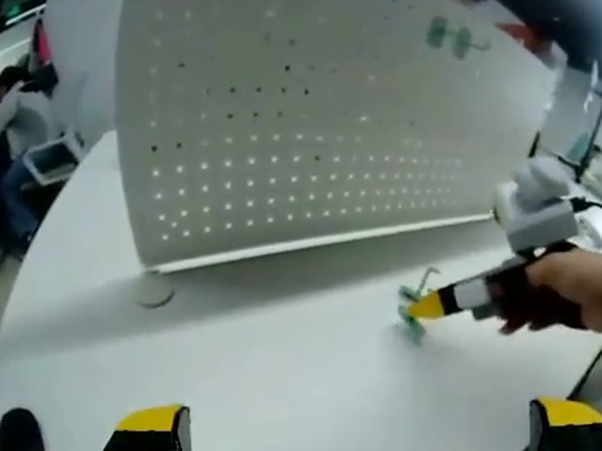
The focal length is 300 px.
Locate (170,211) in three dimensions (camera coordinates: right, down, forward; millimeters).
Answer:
(-145, -19, 311)

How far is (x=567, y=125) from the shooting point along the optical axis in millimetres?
3430

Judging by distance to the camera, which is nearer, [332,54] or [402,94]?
[332,54]

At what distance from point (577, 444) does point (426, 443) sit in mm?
193

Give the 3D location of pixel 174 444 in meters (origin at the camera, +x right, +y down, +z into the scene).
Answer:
(-0.043, 0.064, 0.069)

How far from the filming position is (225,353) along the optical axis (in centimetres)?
26.3

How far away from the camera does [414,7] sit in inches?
10.68

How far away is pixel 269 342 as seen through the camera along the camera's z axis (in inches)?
10.99

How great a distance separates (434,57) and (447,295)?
0.976ft

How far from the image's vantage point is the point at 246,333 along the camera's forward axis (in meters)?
0.285

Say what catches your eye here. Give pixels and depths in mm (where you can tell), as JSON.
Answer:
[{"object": "seated person", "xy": [12, 117]}, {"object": "white perforated mounting plate", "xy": [310, 103], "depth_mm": 308}, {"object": "round white table", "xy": [254, 387], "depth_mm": 235}]

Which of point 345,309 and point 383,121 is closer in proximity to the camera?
point 345,309

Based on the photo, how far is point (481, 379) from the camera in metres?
0.244

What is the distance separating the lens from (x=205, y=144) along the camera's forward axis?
11.42 inches

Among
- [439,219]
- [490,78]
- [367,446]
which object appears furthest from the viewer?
[439,219]

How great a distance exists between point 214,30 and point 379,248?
0.357 metres

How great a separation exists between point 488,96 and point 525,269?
0.341m

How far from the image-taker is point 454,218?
1.728 ft
